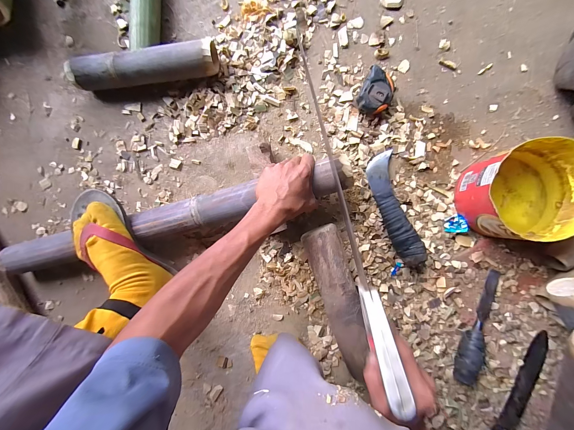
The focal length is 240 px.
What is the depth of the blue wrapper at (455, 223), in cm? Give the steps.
Edge pixels: (443, 225), (468, 225)
Actual span across the view ≈ 4.7 cm
Span in the image = 468 − 443 = 25 px
Distance = focal length × actual span ÷ span in the image = 240 × 4.7 ÷ 25 = 45.1 cm
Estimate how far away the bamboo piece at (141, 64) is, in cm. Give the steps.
Edge pixels: (65, 76), (217, 54)
Actual span across the view ≈ 28.0 cm
Span in the image = √((217 − 65)² + (76 − 54)²) = 154 px
Distance = focal length × actual span ÷ span in the image = 240 × 28.0 ÷ 154 = 43.6 cm
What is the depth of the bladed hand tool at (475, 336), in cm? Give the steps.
Edge pixels: (492, 269), (464, 385)
Actual span across the view ≈ 21.2 cm
Span in the image = √((492 − 464)² + (385 − 269)²) = 119 px
Distance = focal length × actual span ÷ span in the image = 240 × 21.2 ÷ 119 = 42.8 cm
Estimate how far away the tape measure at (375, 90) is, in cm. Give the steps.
Edge pixels: (385, 71), (363, 113)
Actual span across the view ≈ 8.8 cm
Span in the image = √((385 − 363)² + (113 − 71)²) = 47 px
Distance = focal length × actual span ÷ span in the image = 240 × 8.8 ÷ 47 = 44.9 cm
